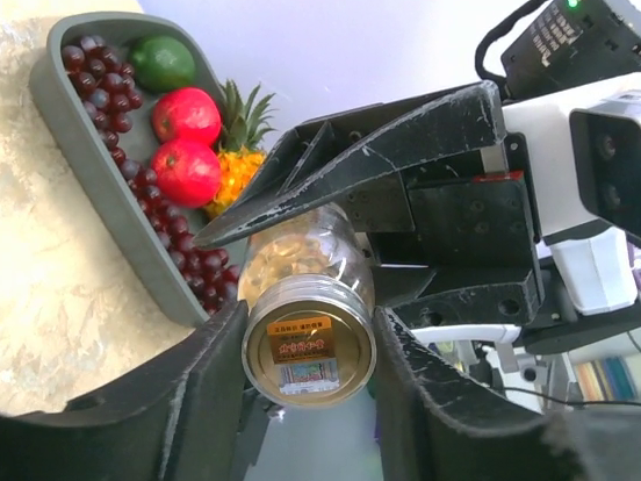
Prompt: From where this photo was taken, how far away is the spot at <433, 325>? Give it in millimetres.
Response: 198

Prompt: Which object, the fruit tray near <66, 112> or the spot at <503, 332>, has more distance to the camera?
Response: spot at <503, 332>

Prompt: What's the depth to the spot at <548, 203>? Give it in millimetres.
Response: 182

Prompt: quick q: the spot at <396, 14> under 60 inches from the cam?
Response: yes

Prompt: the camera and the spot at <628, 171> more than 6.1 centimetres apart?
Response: yes

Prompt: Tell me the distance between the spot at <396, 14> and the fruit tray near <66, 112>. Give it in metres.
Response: 0.425

